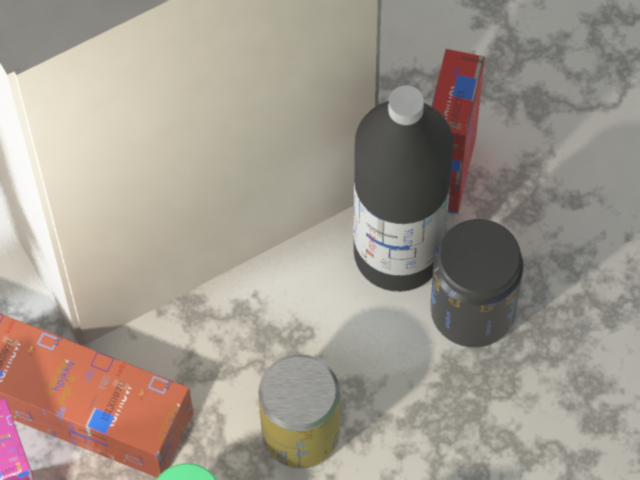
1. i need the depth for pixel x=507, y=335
2.31 m
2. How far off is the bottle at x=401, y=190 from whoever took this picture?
2.13 m
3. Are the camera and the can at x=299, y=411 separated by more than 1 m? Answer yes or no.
yes
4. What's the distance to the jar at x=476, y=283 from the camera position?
2.20 m
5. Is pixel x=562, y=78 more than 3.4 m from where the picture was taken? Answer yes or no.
no
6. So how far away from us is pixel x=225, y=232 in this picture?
2.27 m
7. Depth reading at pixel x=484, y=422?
2.28 m
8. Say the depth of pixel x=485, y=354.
2.31 m
